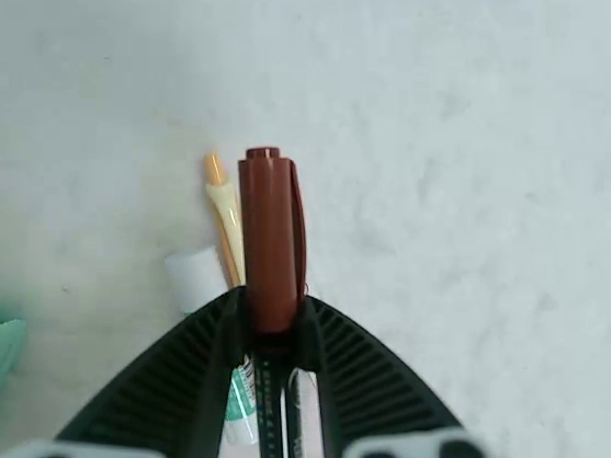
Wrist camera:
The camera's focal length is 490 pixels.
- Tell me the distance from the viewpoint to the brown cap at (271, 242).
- Approximately 12.5 centimeters.
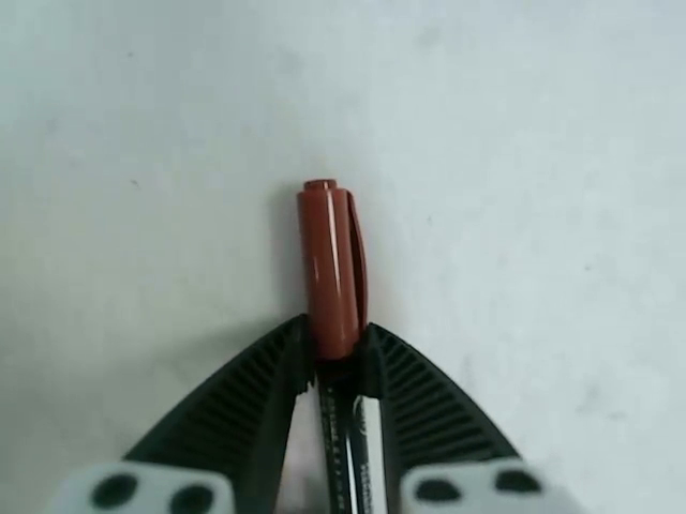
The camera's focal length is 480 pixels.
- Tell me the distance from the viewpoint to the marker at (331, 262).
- Approximately 12.3 centimeters.
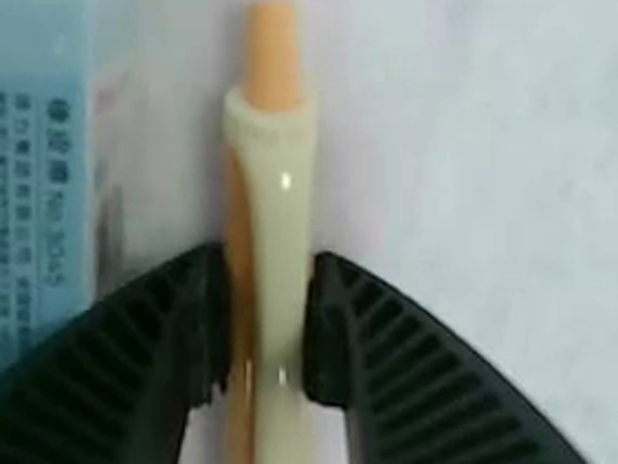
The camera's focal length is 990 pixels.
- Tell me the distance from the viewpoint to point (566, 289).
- Approximately 14.2 centimeters.
